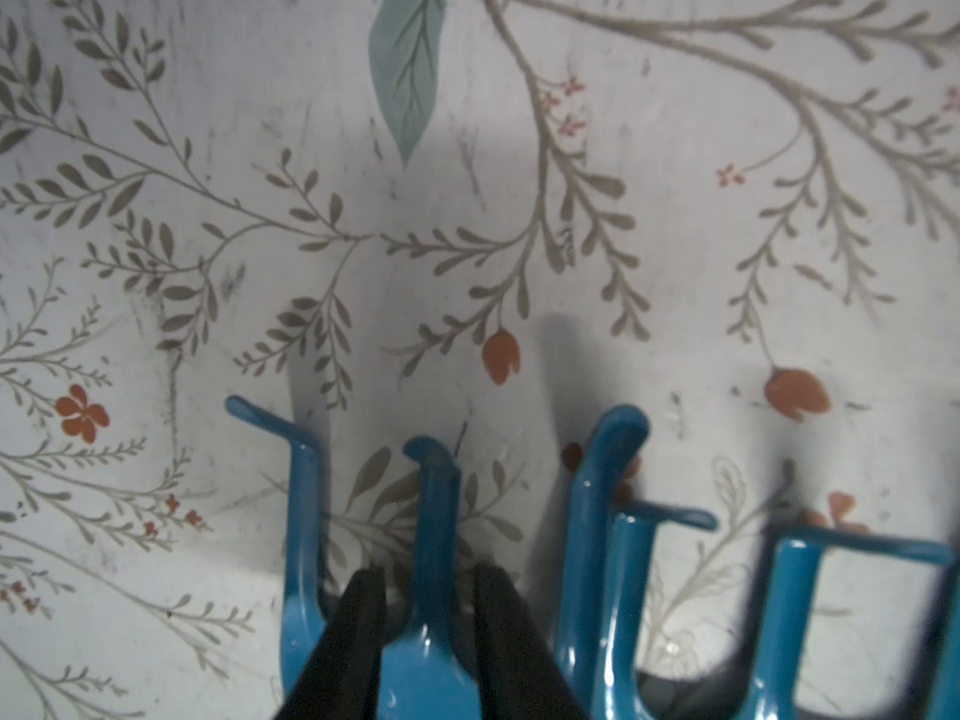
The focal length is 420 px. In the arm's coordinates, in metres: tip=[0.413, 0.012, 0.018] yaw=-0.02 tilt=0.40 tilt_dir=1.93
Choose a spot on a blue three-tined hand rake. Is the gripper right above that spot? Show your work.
Blue three-tined hand rake: pixel (426, 689)
Where the gripper would land: (425, 583)
Gap right in the picture ≈ 0.000 m
Gap up in the picture ≈ -0.026 m
Picture right, in the arm's axes = (cos(yaw), sin(yaw)) = (cos(-0.02), sin(-0.02)) = (1.000, -0.020)
Picture up, in the arm's axes = (-sin(yaw), cos(yaw)) = (0.020, 1.000)
Move = gap right * picture right + gap up * picture up = 0.000 * (1.000, -0.020) + (-0.026) * (0.020, 1.000) = (-0.001, -0.026) m
New position = tip + move = (0.413, 0.012) + (-0.001, -0.026) = (0.412, -0.014) m
Distance to move = sqrt((-0.001)^2 + (-0.026)^2) = 0.026 m
Lined up (within 0.02 m)? 0.026 >= 0.02, so no
